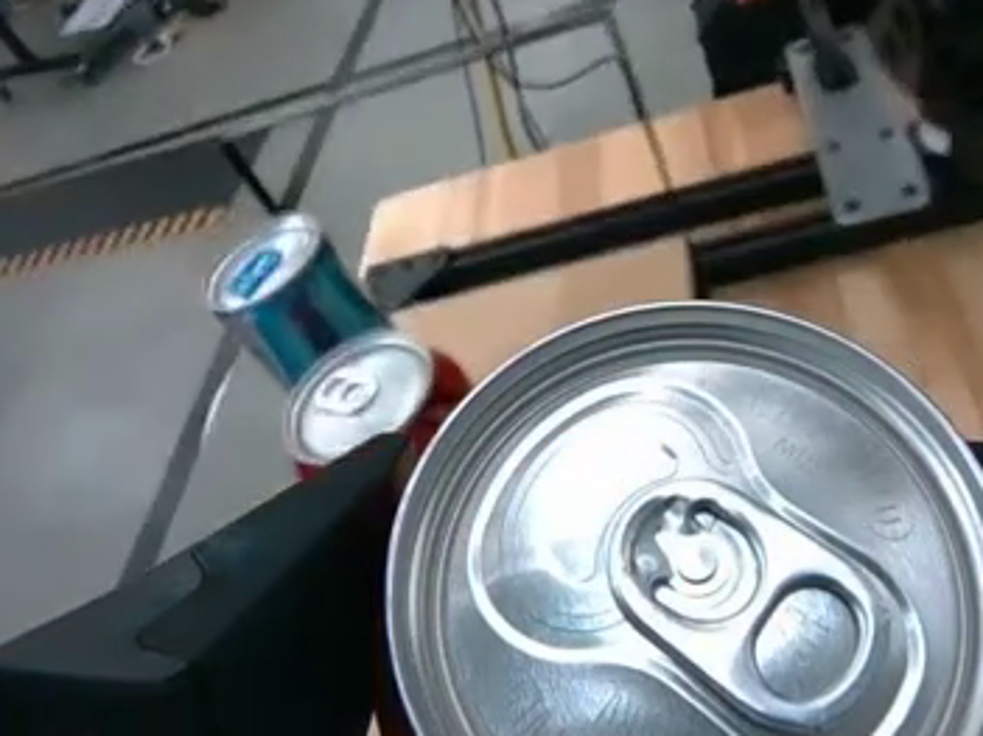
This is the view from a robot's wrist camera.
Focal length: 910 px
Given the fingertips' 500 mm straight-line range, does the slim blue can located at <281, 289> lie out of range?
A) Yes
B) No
B
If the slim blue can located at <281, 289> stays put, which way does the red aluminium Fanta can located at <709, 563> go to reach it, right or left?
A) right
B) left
B
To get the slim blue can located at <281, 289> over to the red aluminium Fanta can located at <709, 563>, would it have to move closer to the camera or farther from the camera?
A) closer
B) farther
A
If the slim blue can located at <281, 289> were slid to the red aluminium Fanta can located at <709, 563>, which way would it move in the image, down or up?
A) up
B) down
B
